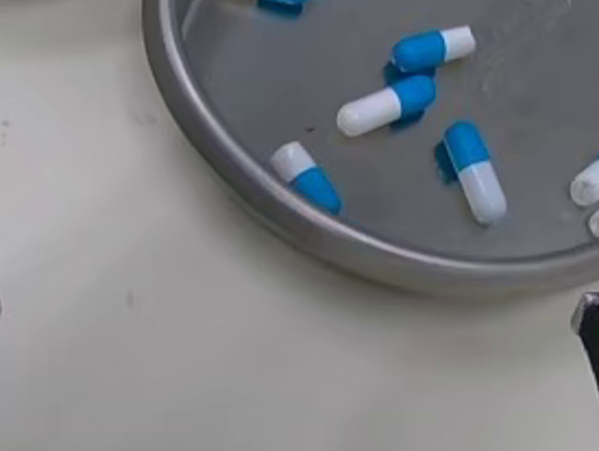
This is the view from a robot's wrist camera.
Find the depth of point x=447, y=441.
Around 165 mm
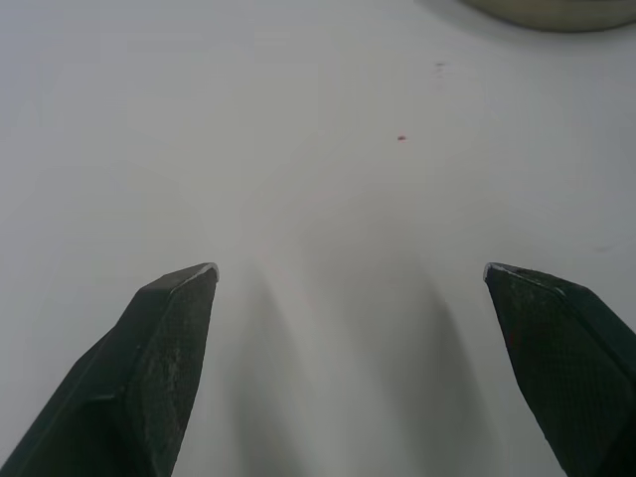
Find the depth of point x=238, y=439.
Around 106 mm
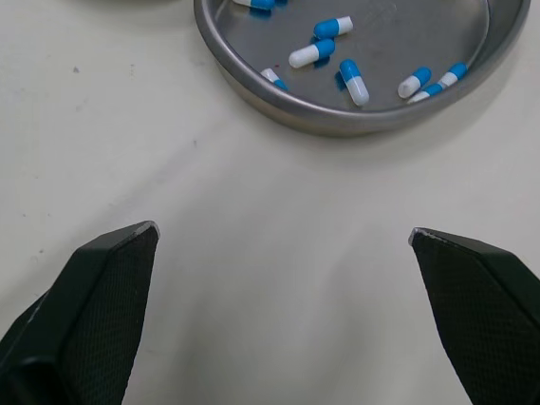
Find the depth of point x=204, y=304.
Around 132 mm
